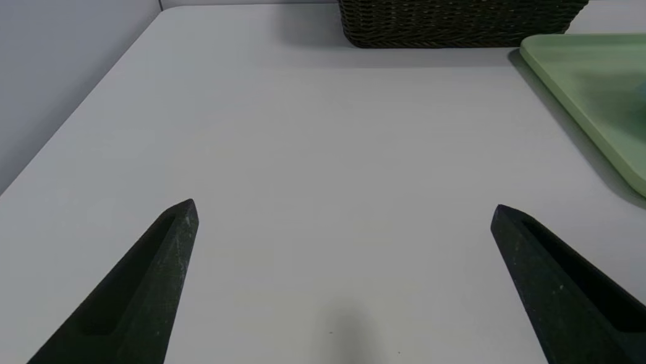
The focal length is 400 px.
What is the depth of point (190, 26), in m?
0.499
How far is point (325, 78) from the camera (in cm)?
38.7
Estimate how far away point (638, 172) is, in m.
0.271
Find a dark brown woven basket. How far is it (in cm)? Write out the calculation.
Pixel: (386, 23)
Opposite edges: (342, 23), (569, 23)
Span in the image = 569 - 342 = 227 px
Real span ≈ 23.7 cm
Depth = focal length * real span / span in the image = 400 * 23.7 / 227 = 41.8 cm
